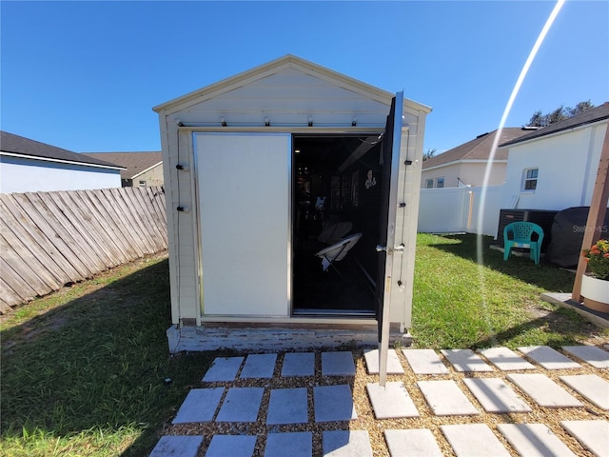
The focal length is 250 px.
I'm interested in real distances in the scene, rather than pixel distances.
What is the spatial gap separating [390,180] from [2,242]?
5.39 meters

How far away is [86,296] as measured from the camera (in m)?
4.01

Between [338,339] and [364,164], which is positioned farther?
[364,164]

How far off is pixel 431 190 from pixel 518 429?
385 inches

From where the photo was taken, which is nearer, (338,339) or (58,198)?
(338,339)

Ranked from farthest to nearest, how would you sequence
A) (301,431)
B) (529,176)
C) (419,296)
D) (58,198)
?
1. (529,176)
2. (58,198)
3. (419,296)
4. (301,431)

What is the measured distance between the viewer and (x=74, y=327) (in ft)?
10.2

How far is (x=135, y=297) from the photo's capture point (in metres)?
3.97

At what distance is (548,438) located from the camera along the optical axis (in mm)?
1623

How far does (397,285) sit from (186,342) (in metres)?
2.36

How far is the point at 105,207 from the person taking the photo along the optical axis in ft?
18.4

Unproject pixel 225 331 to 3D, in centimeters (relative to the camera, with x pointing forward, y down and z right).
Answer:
(271, 113, -87)

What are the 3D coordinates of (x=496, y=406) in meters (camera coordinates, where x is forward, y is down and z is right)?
(1.89, 1.35, 1.46)

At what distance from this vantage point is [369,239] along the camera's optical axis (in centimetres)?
489

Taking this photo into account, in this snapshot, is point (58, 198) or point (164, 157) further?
point (58, 198)

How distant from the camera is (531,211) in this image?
236 inches

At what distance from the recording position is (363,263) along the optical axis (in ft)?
16.6

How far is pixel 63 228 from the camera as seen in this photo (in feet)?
15.0

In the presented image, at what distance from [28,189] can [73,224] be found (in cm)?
770

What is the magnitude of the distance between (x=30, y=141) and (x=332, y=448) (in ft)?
52.8

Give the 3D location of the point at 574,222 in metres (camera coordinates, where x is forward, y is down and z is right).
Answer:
(5.02, -0.13, 5.46)

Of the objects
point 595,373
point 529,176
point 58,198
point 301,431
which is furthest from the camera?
point 529,176

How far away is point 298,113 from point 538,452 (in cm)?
306
